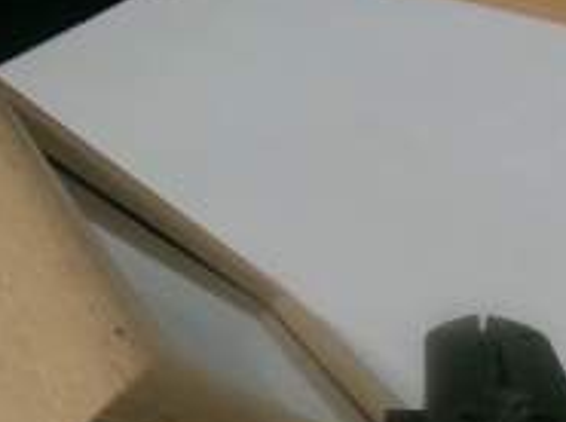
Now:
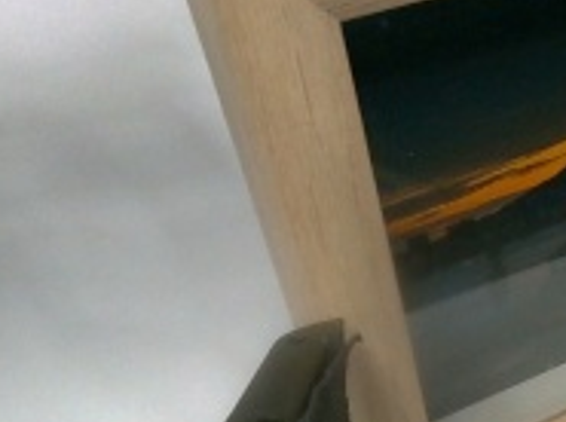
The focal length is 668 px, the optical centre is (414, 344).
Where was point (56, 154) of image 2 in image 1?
out of view
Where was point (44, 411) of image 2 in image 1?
out of view
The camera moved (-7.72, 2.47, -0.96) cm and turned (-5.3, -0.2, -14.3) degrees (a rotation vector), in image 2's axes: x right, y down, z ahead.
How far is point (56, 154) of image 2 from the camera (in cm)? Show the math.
In image 1: out of view, so can't triangulate
Depth ≈ 24.2 cm
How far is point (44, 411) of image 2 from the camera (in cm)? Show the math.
In image 1: out of view, so can't triangulate
Depth ≈ 17.9 cm
